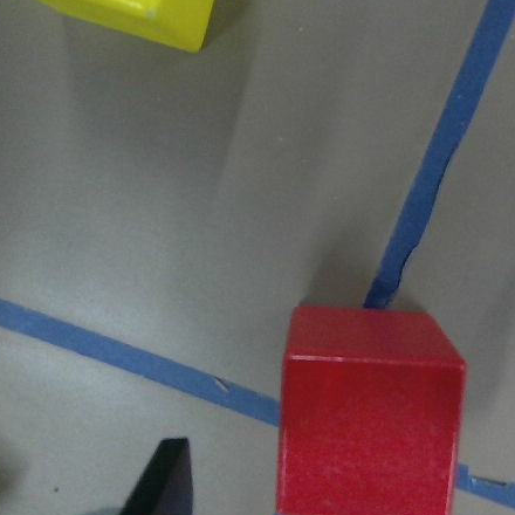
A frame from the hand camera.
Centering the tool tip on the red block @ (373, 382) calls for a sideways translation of 0.5cm to the right.
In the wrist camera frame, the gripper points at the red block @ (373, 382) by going up.
